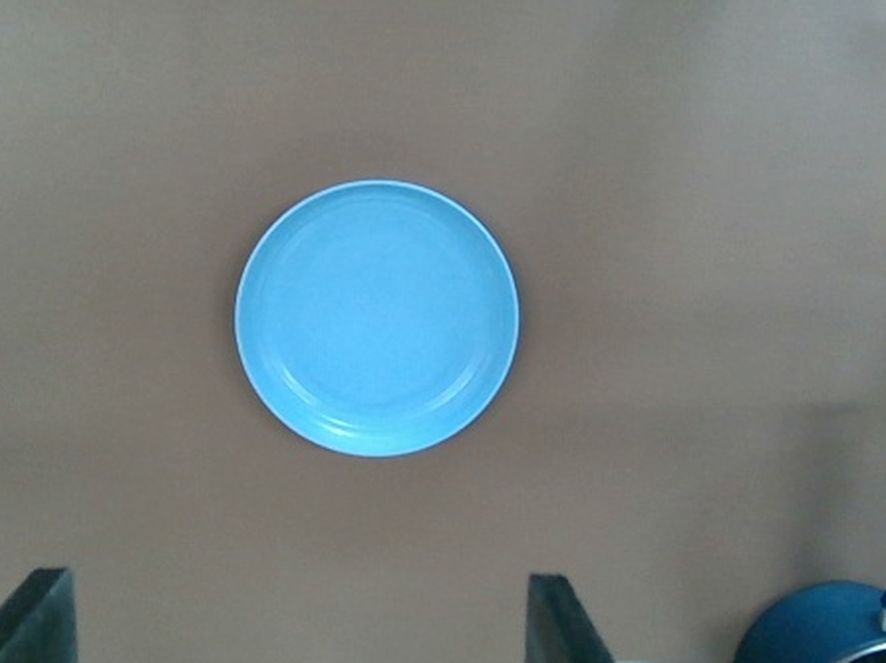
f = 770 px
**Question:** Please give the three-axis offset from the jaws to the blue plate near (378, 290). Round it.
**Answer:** 1in right, then 1in up, then 15in forward

